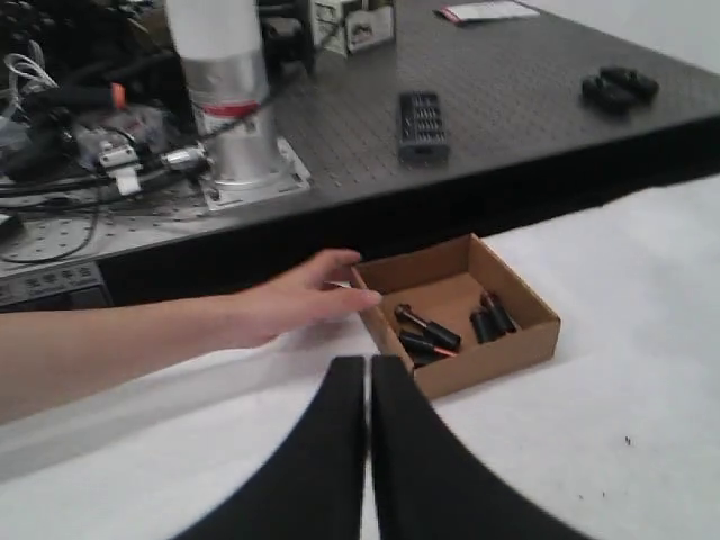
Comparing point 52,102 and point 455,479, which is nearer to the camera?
point 455,479

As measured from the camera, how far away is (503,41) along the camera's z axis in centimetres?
112.0

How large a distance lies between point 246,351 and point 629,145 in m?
0.594

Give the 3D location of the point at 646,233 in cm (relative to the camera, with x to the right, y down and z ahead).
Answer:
(34.9, -1.5, 68.5)

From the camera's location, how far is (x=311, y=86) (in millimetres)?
968

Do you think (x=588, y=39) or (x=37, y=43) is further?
(x=588, y=39)

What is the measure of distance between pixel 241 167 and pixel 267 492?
2.064 feet

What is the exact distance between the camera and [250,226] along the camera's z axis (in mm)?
640

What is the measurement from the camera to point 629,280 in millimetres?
616

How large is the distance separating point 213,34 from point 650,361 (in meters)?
0.535

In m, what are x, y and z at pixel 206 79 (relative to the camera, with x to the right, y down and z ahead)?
(-0.167, -0.181, 0.605)

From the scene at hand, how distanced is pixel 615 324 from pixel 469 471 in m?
0.549

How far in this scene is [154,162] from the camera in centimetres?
67.7

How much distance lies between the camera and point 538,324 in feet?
1.741

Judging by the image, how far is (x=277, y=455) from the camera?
3.13 inches

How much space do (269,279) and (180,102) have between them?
0.319 m

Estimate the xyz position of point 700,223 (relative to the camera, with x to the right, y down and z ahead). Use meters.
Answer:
(0.422, -0.028, 0.697)

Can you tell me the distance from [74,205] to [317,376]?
368 millimetres

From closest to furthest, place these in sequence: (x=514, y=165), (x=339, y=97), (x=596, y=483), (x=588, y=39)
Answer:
(x=596, y=483) → (x=514, y=165) → (x=339, y=97) → (x=588, y=39)

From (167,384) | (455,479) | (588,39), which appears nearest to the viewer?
(455,479)

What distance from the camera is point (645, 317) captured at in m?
0.569

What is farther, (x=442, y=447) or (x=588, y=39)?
(x=588, y=39)

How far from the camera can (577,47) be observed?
3.514 ft
